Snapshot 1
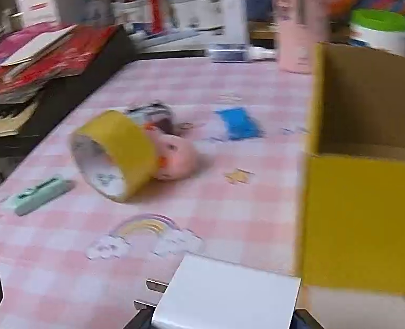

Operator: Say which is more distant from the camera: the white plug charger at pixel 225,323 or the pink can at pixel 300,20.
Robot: The pink can.
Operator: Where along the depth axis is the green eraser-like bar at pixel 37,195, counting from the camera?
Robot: 40.2 cm.
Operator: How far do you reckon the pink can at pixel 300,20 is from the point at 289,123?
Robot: 18.9 cm.
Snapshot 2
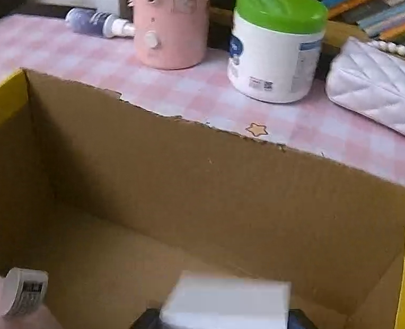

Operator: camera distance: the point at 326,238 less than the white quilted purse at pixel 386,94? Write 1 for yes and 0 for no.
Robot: 1
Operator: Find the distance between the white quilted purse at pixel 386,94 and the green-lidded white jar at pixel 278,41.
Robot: 11.8 cm.
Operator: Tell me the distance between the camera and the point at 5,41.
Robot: 50.3 cm.
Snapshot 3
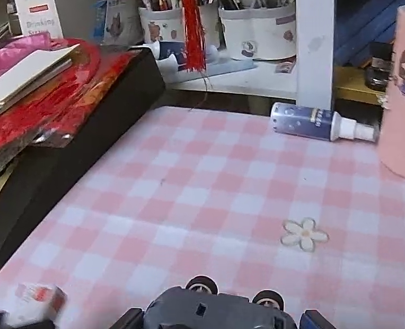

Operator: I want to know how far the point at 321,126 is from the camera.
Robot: 41.2 cm.
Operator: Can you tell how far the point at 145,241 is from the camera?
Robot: 32.9 cm.
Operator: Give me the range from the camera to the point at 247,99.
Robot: 54.4 cm.
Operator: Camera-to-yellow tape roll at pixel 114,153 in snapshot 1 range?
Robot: 34.9 cm.
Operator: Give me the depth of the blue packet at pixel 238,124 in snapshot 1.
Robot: 45.2 cm.
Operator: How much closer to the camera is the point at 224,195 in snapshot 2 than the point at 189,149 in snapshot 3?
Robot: 22.6 cm.
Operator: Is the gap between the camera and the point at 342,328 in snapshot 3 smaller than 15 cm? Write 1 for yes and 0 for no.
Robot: 0
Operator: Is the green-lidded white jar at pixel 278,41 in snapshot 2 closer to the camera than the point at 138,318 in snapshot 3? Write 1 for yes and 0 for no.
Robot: 0
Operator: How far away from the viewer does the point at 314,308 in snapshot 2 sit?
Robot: 22.9 cm.
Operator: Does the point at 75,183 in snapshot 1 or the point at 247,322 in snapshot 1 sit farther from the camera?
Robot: The point at 75,183 in snapshot 1.
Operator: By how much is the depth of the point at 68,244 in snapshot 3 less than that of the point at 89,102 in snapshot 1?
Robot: 28.8 cm.
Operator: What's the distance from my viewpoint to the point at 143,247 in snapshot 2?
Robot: 26.3 cm.
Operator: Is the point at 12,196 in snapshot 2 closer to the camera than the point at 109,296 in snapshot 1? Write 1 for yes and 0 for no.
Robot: 1
